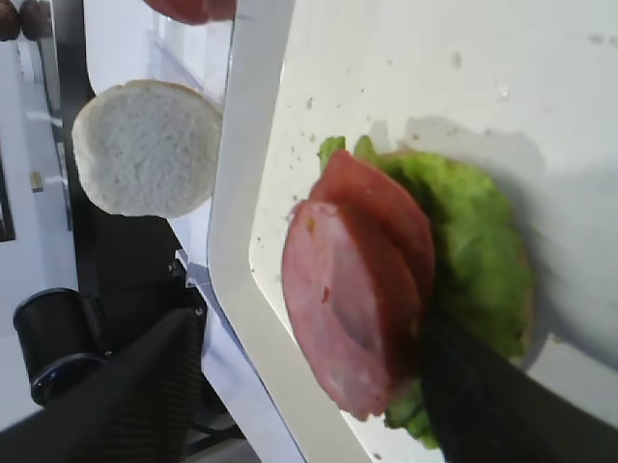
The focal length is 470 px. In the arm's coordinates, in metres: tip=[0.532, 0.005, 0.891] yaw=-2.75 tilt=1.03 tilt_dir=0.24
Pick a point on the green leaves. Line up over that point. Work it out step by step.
Green leaves: pixel (472, 251)
Spot straight below the gripper: (359, 332)
Gap right in the image ≈ 0.013 m
Gap up in the image ≈ 0.023 m
Image right, in the arm's axes = (cos(yaw), sin(yaw)) = (cos(-2.75), sin(-2.75)) = (-0.924, -0.382)
Image up, in the arm's axes = (-sin(yaw), cos(yaw)) = (0.382, -0.924)
Move = gap right × image right + gap up × image up = 0.013 × (-0.924, -0.382) + 0.023 × (0.382, -0.924) = (-0.003, -0.026) m
Target = tip + move = (0.532, 0.005) + (-0.003, -0.026) = (0.529, -0.021) m
Length of the move = √((-0.003)² + (-0.026)²) = 0.026 m
Lined up before moving (within 0.02 m)? 0.026 ≥ 0.02, so no
